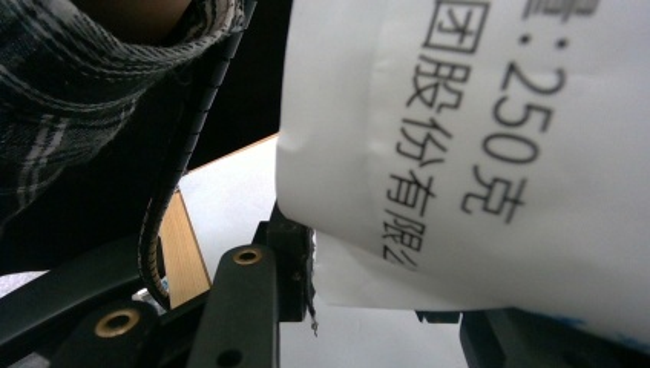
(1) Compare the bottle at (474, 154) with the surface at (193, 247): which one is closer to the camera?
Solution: The bottle at (474, 154).
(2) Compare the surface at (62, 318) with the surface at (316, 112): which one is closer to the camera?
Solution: The surface at (316, 112).
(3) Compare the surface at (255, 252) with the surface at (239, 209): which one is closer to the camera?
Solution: The surface at (255, 252).
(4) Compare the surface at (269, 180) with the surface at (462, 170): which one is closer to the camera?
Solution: The surface at (462, 170).
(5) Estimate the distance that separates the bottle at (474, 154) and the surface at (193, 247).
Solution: 0.298 m.
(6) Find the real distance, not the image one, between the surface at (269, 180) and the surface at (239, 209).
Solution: 0.047 m.
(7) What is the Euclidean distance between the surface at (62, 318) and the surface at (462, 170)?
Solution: 0.402 m.
